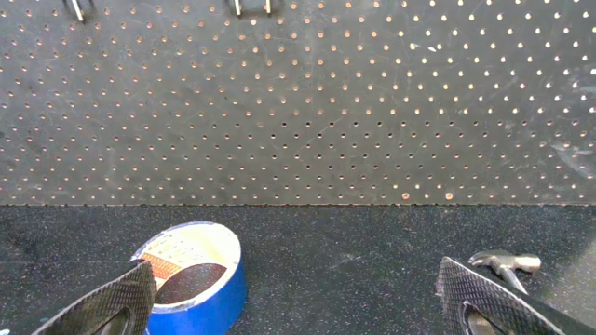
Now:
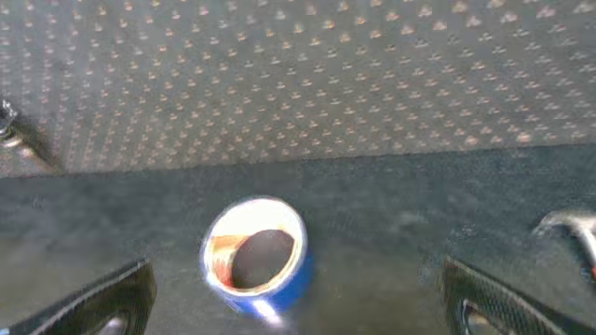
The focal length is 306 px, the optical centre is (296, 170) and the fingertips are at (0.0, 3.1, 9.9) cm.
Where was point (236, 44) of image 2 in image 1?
[203, 82]
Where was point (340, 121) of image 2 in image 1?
[288, 166]
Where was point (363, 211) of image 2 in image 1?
[304, 251]
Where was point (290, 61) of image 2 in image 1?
[247, 103]
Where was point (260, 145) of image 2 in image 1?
[210, 186]
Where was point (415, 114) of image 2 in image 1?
[355, 165]
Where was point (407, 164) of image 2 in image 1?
[348, 213]
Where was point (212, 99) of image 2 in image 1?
[172, 132]
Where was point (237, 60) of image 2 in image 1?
[202, 98]
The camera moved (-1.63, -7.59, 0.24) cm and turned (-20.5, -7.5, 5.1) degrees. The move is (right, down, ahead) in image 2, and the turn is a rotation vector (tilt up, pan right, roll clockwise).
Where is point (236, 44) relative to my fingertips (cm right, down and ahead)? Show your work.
Match in image 1: (203, 82)
Lens distortion: small
Without the rotation = (203, 82) rotated by (20.5, 7.5, -5.1) degrees = (219, -41)
Parallax in y = -41 − 44 = -85 px
Pixels from centre = -41 − 170 = -211 px
Depth = (focal length × move down − pixels from centre × move ahead) ÷ parallax = (306 × (-7.59) − (-211) × 0.24) ÷ (-85) = (-2322.54 − (-50.64)) ÷ (-85) = -2271.9 ÷ (-85) = 26.7 cm
Right of the camera = (x − centre x) × depth ÷ focal length = (236 − 296) × 26.7 ÷ 306 = -5.2 cm
Down from the camera = (y − centre y) × depth ÷ focal length = (44 − 170) × 26.7 ÷ 306 = -11.0 cm
From the fingertips = (right, down, depth) − fingertips = (-5.2, -11.0, 26.7) − (0.0, 3.1, 9.9) = (-5.2, -14.1, 16.8) cm
Would the fingertips close on that exact spot? no
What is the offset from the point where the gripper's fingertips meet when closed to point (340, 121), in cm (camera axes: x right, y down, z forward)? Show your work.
Match in image 1: (288, 166)
Lens distortion: small
Without the rotation = (288, 166) rotated by (20.5, 7.5, -5.1) degrees = (324, 50)
Parallax in y = 50 − 121 = -71 px
Pixels from centre = 50 − 170 = -120 px
Depth = (focal length × move down − pixels from centre × move ahead) ÷ parallax = (306 × (-7.59) − (-120) × 0.24) ÷ (-71) = (-2322.54 − (-28.8)) ÷ (-71) = -2293.74 ÷ (-71) = 32.3 cm
Right of the camera = (x − centre x) × depth ÷ focal length = (340 − 296) × 32.3 ÷ 306 = 4.6 cm
Down from the camera = (y − centre y) × depth ÷ focal length = (121 − 170) × 32.3 ÷ 306 = -5.2 cm
From the fingertips = (right, down, depth) − fingertips = (4.6, -5.2, 32.3) − (0.0, 3.1, 9.9) = (4.6, -8.3, 22.4) cm
Would the fingertips close on that exact spot? no
